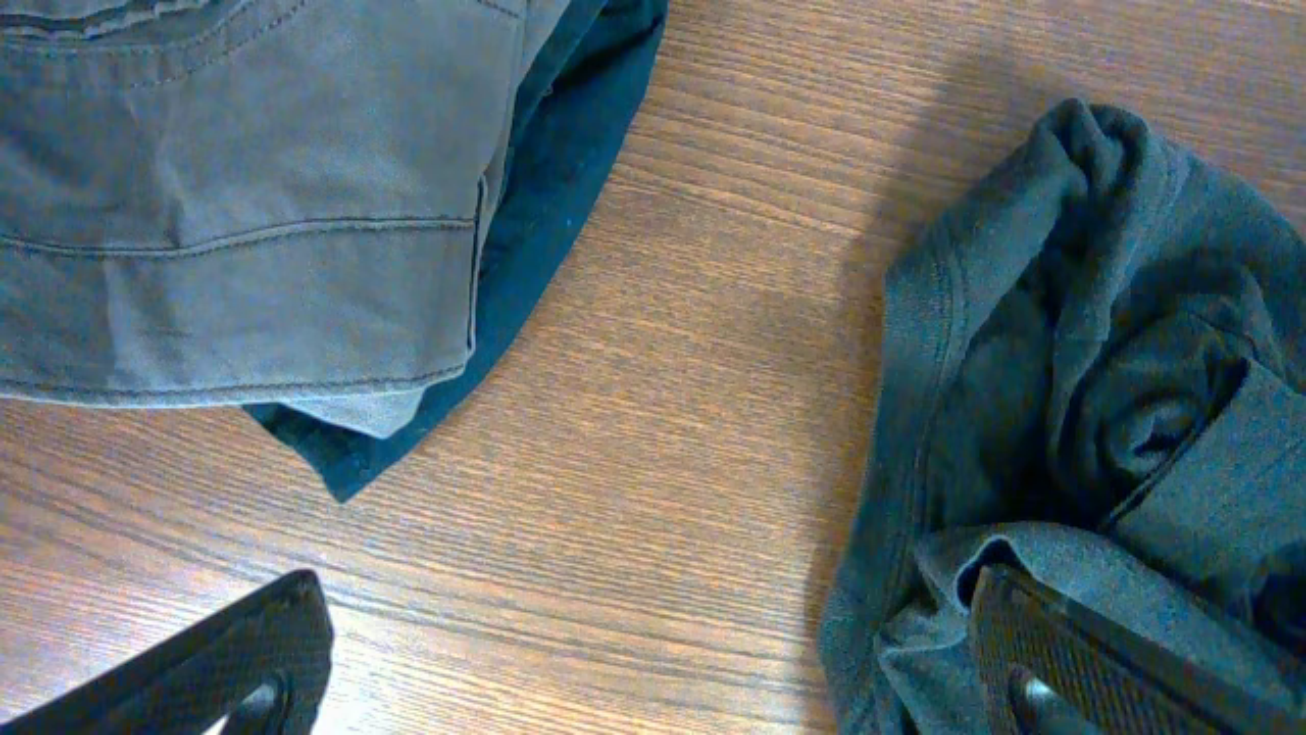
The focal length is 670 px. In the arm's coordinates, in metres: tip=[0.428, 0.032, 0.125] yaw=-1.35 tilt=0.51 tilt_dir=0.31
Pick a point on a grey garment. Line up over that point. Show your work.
Grey garment: pixel (252, 141)
Where the gripper would land: (670, 487)
Gap right in the picture ~ -0.091 m
Gap up in the picture ~ 0.086 m
Picture right, in the arm's axes = (cos(yaw), sin(yaw)) = (cos(-1.35), sin(-1.35)) = (0.219, -0.976)
Picture up, in the arm's axes = (-sin(yaw), cos(yaw)) = (0.976, 0.219)
Move = gap right * picture right + gap up * picture up = -0.091 * (0.219, -0.976) + 0.086 * (0.976, 0.219) = (0.064, 0.108) m
Target = tip + move = (0.428, 0.032) + (0.064, 0.108) = (0.492, 0.140) m
Length of the move = sqrt(0.064**2 + 0.108**2) = 0.126 m
Lined up before moving (within 0.02 m)? 0.126 >= 0.02, so no
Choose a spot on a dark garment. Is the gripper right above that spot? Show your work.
Dark garment: pixel (582, 88)
Where the gripper would land: (670, 487)
Gap right in the picture ~ -0.029 m
Gap up in the picture ~ 0.128 m
Picture right, in the arm's axes = (cos(yaw), sin(yaw)) = (cos(-1.35), sin(-1.35)) = (0.219, -0.976)
Picture up, in the arm's axes = (-sin(yaw), cos(yaw)) = (0.976, 0.219)
Move = gap right * picture right + gap up * picture up = -0.029 * (0.219, -0.976) + 0.128 * (0.976, 0.219) = (0.119, 0.056) m
Target = tip + move = (0.428, 0.032) + (0.119, 0.056) = (0.547, 0.088) m
Length of the move = sqrt(0.119**2 + 0.056**2) = 0.132 m
Lined up (within 0.02 m)? 0.132 >= 0.02, so no
